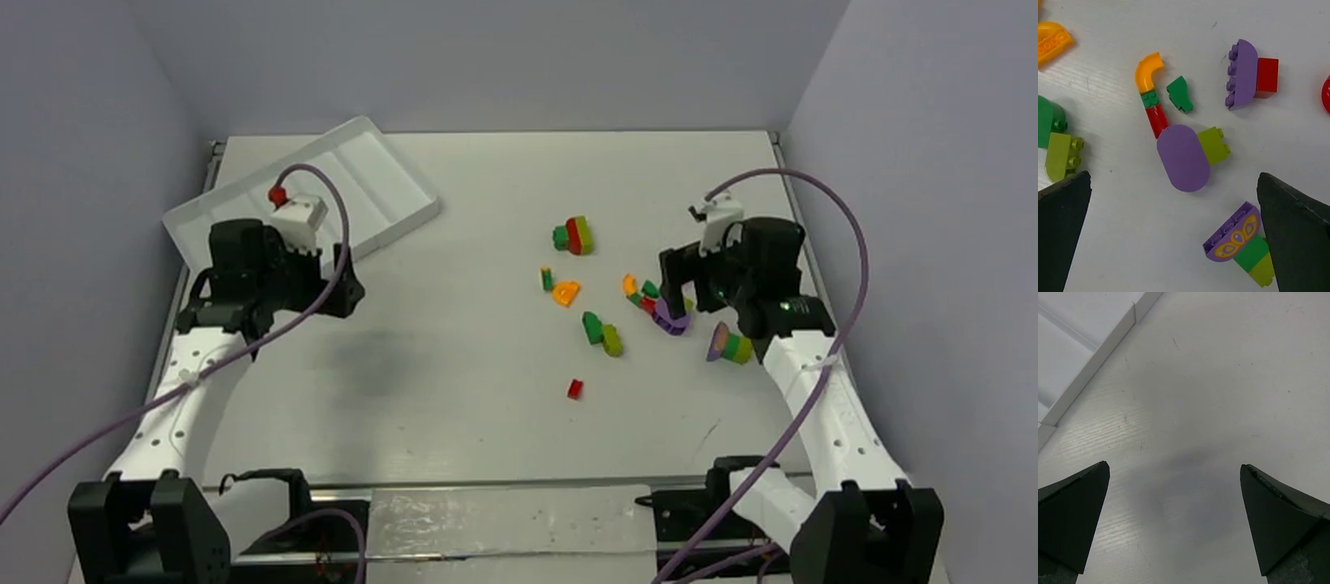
Operator: how much further does the gripper need to advance to be level with the purple brick @ x=1235, y=234
(Unit: centimetres) Just the number.
Robot: 2.3
Operator: What is the lateral distance, with direction, from the gripper tips to the purple brick @ x=1235, y=234? (Unit: centimetres) Just the number. Use signs: + is right.
Robot: +5.2
